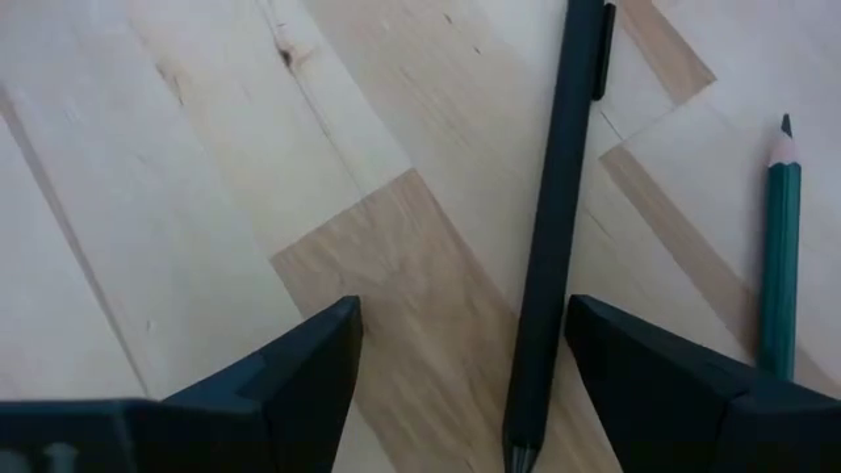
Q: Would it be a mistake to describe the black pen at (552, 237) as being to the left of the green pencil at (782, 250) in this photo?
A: no
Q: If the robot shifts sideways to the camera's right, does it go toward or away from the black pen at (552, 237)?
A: toward
